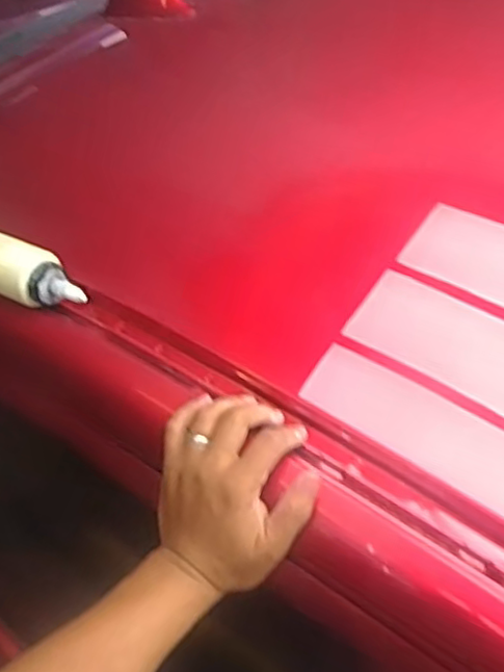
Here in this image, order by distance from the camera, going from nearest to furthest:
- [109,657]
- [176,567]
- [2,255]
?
[109,657]
[176,567]
[2,255]

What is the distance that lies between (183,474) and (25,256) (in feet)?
0.843

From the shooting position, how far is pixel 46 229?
1030 millimetres

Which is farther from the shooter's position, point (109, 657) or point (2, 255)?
point (2, 255)

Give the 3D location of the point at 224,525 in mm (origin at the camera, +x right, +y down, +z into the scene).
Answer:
(-20, 137, 495)

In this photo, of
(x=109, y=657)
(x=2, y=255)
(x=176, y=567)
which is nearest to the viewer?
(x=109, y=657)

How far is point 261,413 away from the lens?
54.1 cm

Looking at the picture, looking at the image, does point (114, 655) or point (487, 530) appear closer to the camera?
point (114, 655)

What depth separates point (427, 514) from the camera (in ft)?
1.718

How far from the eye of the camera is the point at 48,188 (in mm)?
1019

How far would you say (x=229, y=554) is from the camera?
1.632 ft

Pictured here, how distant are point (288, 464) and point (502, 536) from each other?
0.164 m

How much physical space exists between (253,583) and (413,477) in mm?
146

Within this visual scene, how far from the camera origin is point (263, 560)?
49.7 centimetres

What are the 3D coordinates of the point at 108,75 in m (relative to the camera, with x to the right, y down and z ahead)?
(-0.221, -0.401, 1.016)

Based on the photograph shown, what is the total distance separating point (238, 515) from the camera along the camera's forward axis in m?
0.491

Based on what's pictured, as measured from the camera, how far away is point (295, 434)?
52.9cm

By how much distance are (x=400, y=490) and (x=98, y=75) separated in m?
0.803

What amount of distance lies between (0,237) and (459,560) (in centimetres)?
47.7

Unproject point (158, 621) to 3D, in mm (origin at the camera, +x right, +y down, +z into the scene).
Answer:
(-66, 199, 477)

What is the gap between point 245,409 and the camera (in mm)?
536

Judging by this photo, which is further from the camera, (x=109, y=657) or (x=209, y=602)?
(x=209, y=602)

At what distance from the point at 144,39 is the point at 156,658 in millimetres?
851
